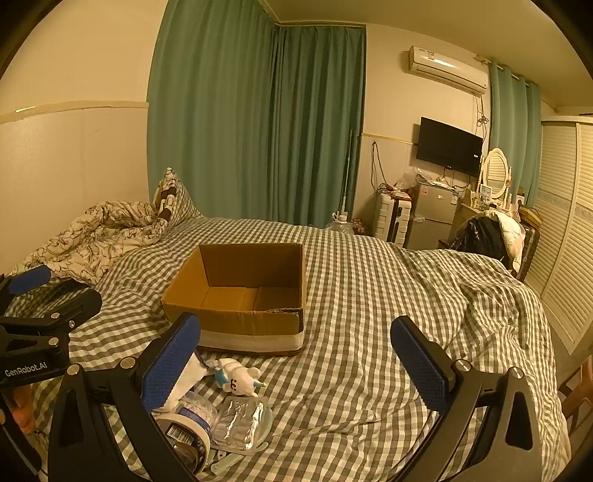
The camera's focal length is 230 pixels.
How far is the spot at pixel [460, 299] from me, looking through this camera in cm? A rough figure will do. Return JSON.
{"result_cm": 45}
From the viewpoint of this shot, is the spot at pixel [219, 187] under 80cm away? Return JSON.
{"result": false}
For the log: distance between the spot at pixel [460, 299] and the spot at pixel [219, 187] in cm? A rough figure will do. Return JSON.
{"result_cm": 149}
